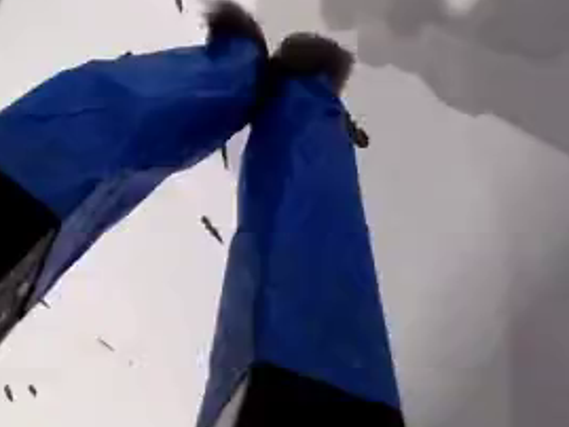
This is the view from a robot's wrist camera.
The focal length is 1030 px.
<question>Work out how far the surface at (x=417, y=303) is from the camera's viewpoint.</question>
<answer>Roughly 0.190 m</answer>
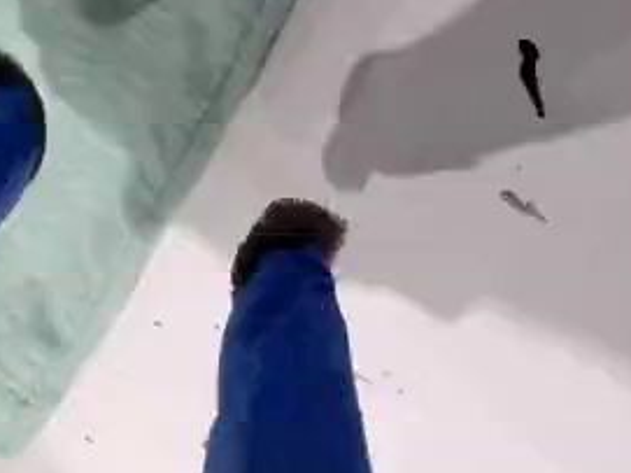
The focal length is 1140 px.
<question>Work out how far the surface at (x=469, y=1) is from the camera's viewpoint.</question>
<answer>Roughly 0.155 m</answer>
